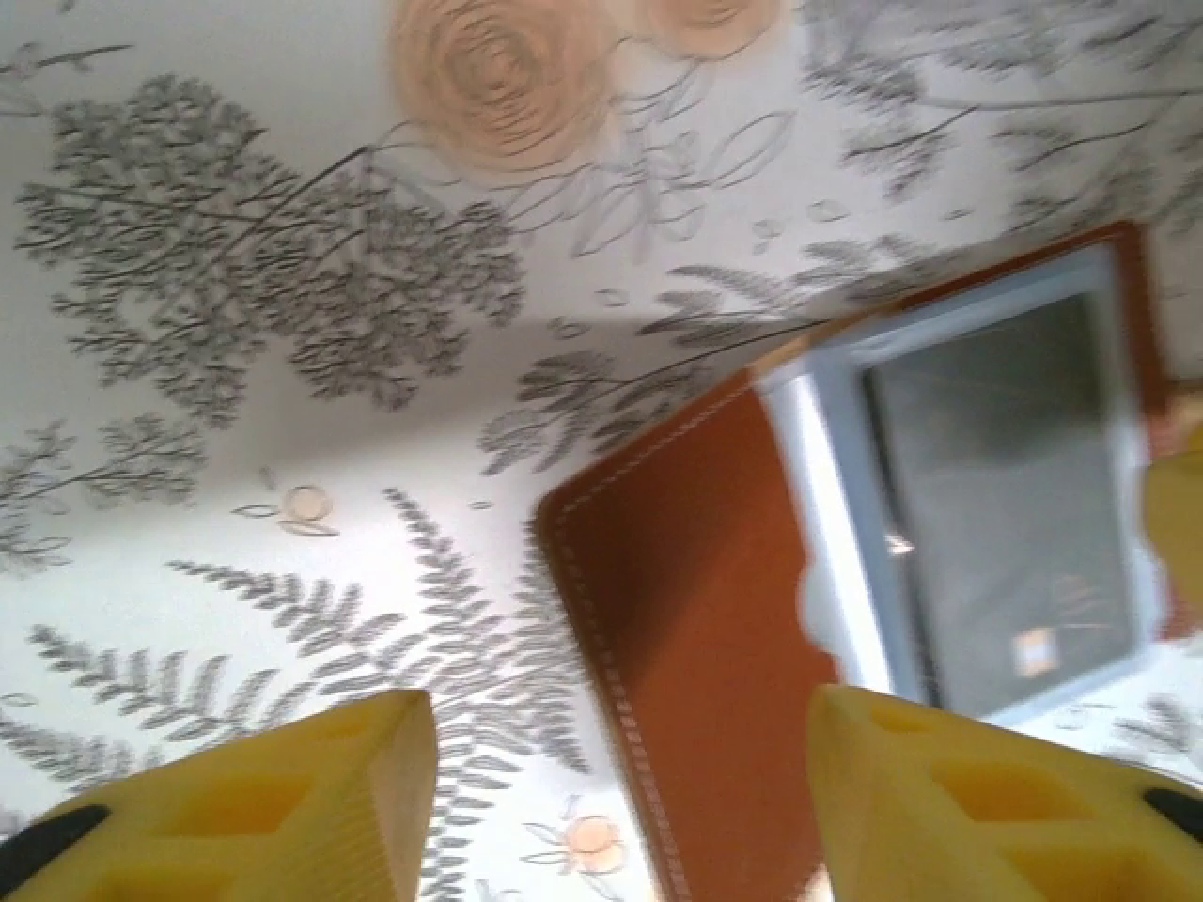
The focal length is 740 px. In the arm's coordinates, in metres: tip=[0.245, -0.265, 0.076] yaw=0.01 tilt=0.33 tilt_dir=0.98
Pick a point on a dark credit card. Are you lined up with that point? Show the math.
Dark credit card: at (997, 470)
Spot straight below the gripper: (595, 651)
Gap right in the image: about 0.089 m
Gap up in the image: about 0.019 m
Image right, in the arm's axes = (cos(yaw), sin(yaw)) = (cos(0.01), sin(0.01)) = (1.000, 0.010)
Image up, in the arm's axes = (-sin(yaw), cos(yaw)) = (-0.010, 1.000)
Move = gap right * image right + gap up * image up = 0.089 * (1.000, 0.010) + 0.019 * (-0.010, 1.000) = (0.089, 0.020) m
New position = tip + move = (0.245, -0.265) + (0.089, 0.020) = (0.334, -0.245) m
Distance to move = sqrt(0.089^2 + 0.020^2) = 0.091 m
Lined up (within 0.02 m)? 0.091 >= 0.02, so no
